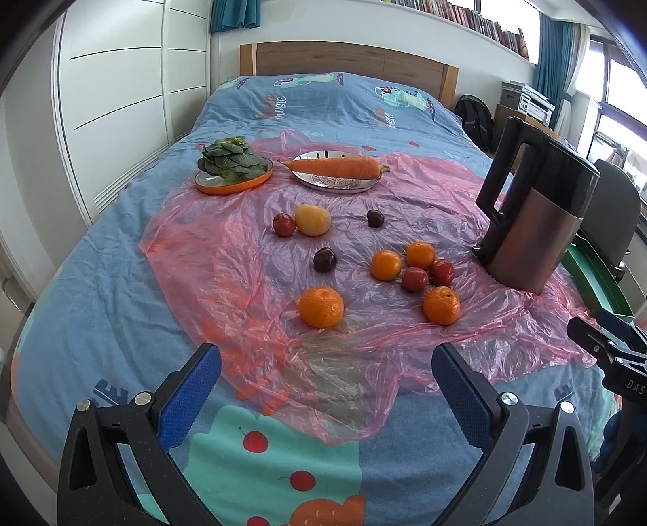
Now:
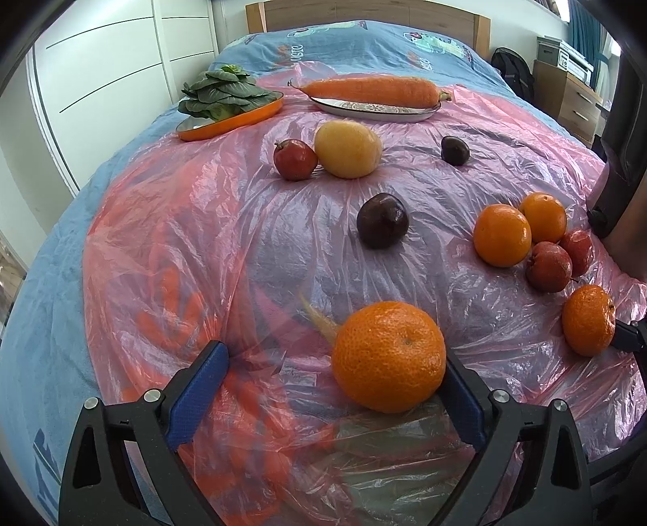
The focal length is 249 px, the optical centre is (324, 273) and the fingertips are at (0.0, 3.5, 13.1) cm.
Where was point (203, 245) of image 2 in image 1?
[243, 265]
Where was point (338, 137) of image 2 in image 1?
[307, 215]
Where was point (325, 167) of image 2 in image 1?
[299, 229]
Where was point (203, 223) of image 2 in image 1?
[242, 256]
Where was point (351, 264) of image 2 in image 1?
[309, 278]
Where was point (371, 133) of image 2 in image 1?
[326, 211]
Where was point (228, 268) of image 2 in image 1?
[256, 275]
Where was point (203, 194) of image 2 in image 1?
[239, 241]
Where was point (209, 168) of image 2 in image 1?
[237, 226]
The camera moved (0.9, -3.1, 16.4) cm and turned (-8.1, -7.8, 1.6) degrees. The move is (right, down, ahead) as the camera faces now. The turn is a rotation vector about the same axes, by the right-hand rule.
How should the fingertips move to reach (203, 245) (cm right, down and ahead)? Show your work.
Match in image 1: (243, 265)
Lens distortion: small
Corrected for the turn = (243, 265) rotated by (8.1, 7.8, -1.6) degrees = (278, 232)
Disparity in x = 278 - 203 = 75 px
Pixels from centre = 278 - 324 = -46 px
Depth = (focal length · move right - pixels from centre · move ahead) / disparity = (249 · 0.9 - (-46) · 16.4) / 75 = (224.1 - (-754.4)) / 75 = 978.5 / 75 = 13.0 cm
Right of the camera ≈ -6.9 cm
Down from the camera ≈ -1.6 cm
From the fingertips = (right, down, depth) - fingertips = (-6.9, -1.6, 13.0) - (0.0, 3.5, 13.1) = (-6.9, -5.1, -0.1) cm
If I closed now, would that point be between the fingertips? no
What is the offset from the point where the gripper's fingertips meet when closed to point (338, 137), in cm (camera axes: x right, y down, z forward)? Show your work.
Match in image 1: (307, 215)
Lens distortion: too large to triangulate
Depth by eye ≈ 15.9 cm
Right of the camera ≈ 1.0 cm
Down from the camera ≈ -9.7 cm
From the fingertips = (right, down, depth) - fingertips = (1.0, -9.7, 15.9) - (0.0, 3.5, 13.1) = (1.0, -13.2, 2.8) cm
If I closed now, would that point be between the fingertips? no
